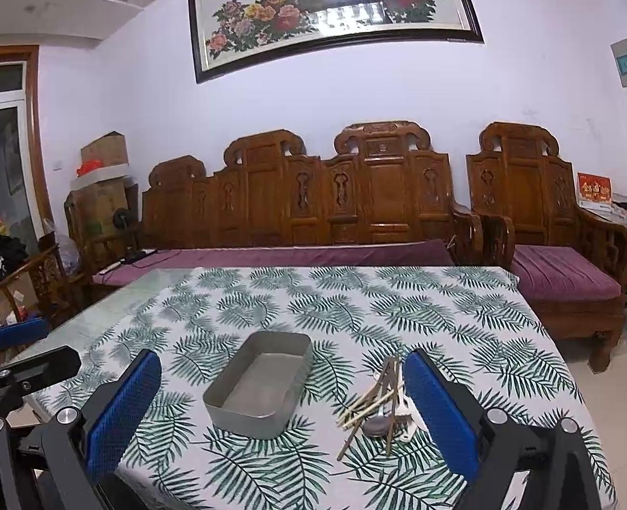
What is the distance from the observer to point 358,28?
4.347 ft

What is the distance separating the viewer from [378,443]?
0.339 metres

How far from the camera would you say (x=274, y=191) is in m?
1.697

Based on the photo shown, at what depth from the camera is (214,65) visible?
5.246ft

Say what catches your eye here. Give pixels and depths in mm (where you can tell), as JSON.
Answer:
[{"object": "armchair", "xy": [541, 234]}, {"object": "green leaf-print cloth", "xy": [382, 302], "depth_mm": 723}, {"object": "grey metal tray", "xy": [260, 394], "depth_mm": 452}]

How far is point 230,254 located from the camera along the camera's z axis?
165.1 cm

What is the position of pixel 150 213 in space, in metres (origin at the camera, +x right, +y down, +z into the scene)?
(-1.218, -0.328, 1.990)

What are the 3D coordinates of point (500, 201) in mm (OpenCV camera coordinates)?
(995, -289, 1338)

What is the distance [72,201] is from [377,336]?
2.241m

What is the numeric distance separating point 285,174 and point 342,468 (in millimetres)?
1561

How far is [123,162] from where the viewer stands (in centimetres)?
198.1

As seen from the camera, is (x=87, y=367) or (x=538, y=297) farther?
(x=538, y=297)

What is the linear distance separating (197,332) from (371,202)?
1.159m

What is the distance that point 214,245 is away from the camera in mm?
1844

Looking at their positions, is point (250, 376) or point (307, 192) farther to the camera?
point (307, 192)

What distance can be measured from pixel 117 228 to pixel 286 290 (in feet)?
5.440

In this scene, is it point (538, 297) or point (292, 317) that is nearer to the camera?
point (292, 317)

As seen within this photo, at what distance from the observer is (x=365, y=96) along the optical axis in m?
1.466
